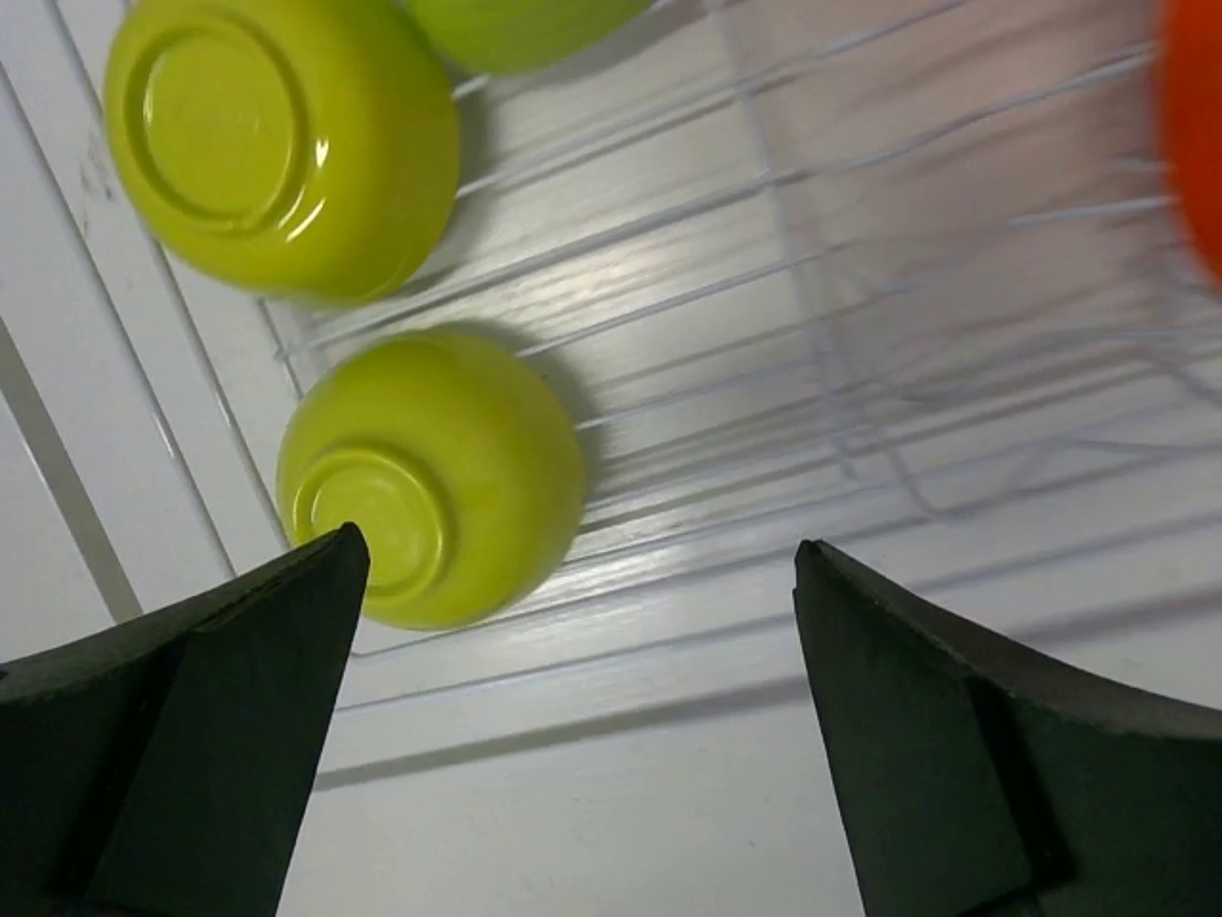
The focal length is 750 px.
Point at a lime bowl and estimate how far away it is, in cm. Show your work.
Pixel: (434, 444)
Edge pixels: (330, 374), (539, 584)
Apparent span = sqrt((539 - 330)^2 + (584 - 374)^2) = 296 px
Real span: about 9.7 cm
Distance = focal length * real span / apparent span = 750 * 9.7 / 296 = 24.6 cm
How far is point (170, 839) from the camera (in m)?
0.086
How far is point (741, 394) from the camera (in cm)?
27.8
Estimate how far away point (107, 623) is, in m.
0.359
